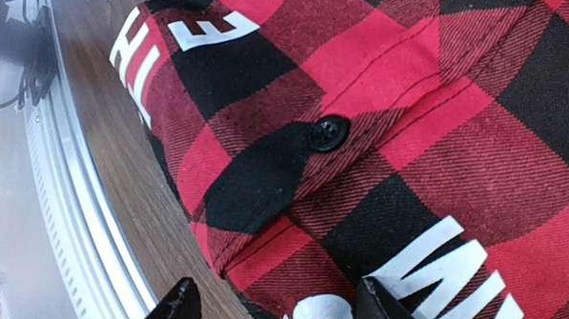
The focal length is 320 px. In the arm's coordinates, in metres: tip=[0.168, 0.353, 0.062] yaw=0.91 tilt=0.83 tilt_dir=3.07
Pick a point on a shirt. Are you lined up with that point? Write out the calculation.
Shirt: pixel (372, 69)
Going straight down, the gripper lands at: (277, 296)
Gap right in the picture ≈ 0.033 m
Gap up in the picture ≈ 0.069 m
Picture right, in the arm's axes = (cos(yaw), sin(yaw)) = (cos(0.91), sin(0.91)) = (0.614, 0.790)
Picture up, in the arm's axes = (-sin(yaw), cos(yaw)) = (-0.790, 0.614)
Move = gap right × picture right + gap up × picture up = 0.033 × (0.614, 0.790) + 0.069 × (-0.790, 0.614) = (-0.034, 0.068) m
New position = tip + move = (0.168, 0.353) + (-0.034, 0.068) = (0.134, 0.421) m
Length of the move = √((-0.034)² + 0.068²) = 0.076 m
Lined up (within 0.02 m)? 0.076 ≥ 0.02, so no
